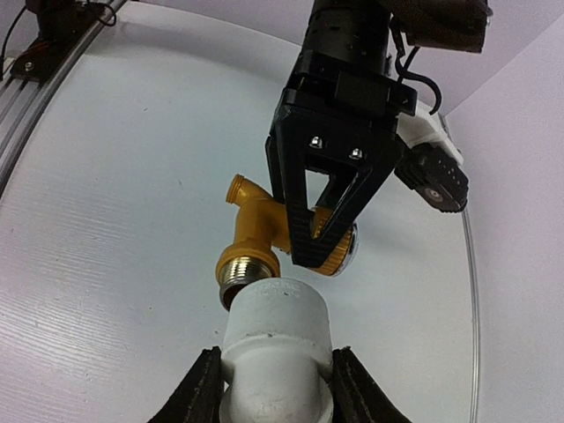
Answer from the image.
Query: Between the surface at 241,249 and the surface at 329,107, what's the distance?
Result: 3.1 in
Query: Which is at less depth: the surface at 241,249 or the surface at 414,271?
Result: the surface at 241,249
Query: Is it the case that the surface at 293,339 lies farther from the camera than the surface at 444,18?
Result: no
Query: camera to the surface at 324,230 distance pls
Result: 6.2 in
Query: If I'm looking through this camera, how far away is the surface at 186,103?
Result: 15.2 in
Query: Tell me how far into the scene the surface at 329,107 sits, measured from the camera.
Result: 5.6 in
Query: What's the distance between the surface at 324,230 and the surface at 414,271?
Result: 12.6 in
